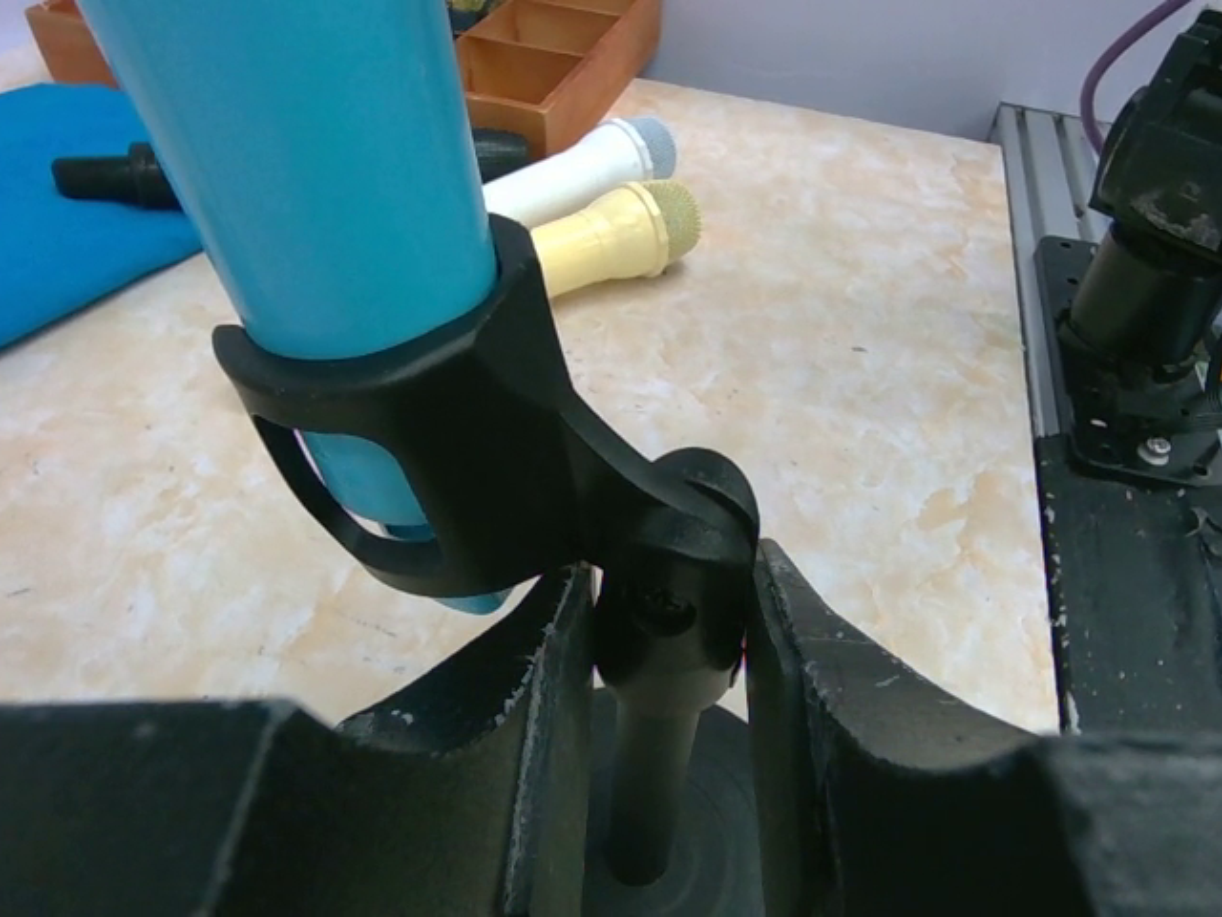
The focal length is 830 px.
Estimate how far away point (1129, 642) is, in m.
0.306
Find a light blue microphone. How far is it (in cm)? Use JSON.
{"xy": [296, 96], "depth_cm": 7.7}
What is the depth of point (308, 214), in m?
0.085
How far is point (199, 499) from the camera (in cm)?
31.9
